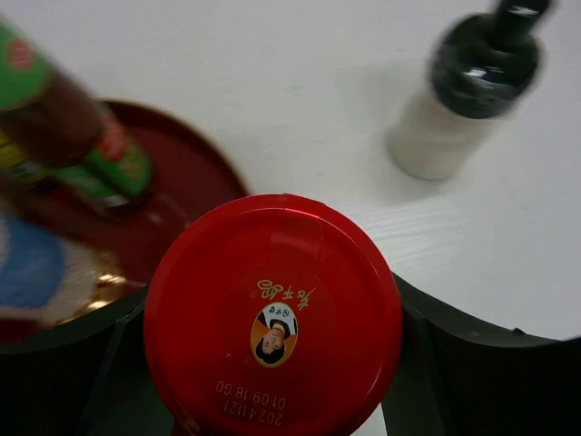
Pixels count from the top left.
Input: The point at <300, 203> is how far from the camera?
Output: 8.9 centimetres
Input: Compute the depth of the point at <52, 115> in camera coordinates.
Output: 17.6 centimetres
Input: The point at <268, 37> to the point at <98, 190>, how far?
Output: 21.2 centimetres
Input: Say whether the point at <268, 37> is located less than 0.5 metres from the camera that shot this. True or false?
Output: true
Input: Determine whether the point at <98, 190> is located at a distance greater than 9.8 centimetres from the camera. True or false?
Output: true
